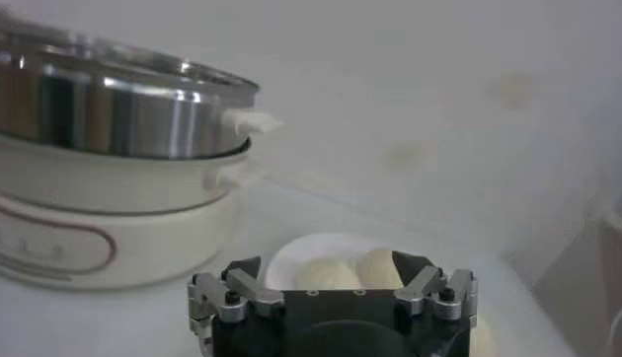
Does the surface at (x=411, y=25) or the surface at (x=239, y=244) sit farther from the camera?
The surface at (x=411, y=25)
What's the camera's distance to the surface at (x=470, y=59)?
60.9cm
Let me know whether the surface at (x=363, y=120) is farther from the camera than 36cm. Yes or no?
Yes
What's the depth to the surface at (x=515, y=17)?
58.1cm
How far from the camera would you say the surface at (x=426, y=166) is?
65.6cm
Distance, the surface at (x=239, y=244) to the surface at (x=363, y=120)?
36.0cm
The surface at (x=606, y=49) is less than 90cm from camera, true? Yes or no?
Yes
